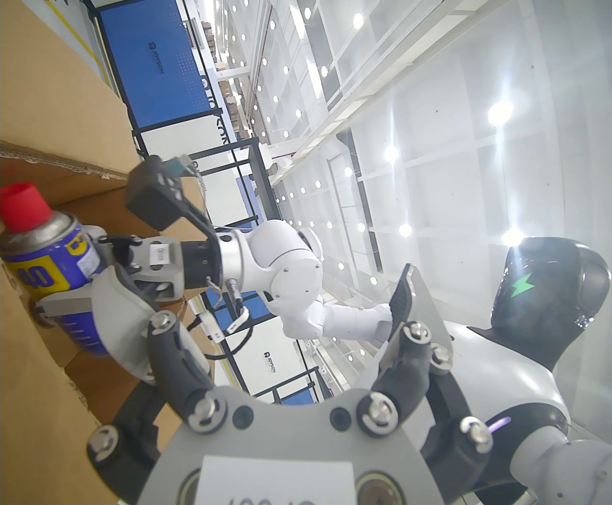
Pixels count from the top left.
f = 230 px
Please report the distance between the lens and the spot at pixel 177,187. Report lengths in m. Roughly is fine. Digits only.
0.2
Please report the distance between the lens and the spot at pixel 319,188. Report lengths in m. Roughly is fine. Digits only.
7.3
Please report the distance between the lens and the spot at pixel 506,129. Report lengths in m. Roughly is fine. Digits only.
3.1
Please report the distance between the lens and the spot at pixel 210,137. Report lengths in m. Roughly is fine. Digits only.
2.7
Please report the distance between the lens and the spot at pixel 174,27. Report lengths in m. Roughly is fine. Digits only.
2.4
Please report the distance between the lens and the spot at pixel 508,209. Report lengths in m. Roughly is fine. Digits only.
3.4
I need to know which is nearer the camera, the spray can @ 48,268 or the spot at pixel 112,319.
spot at pixel 112,319
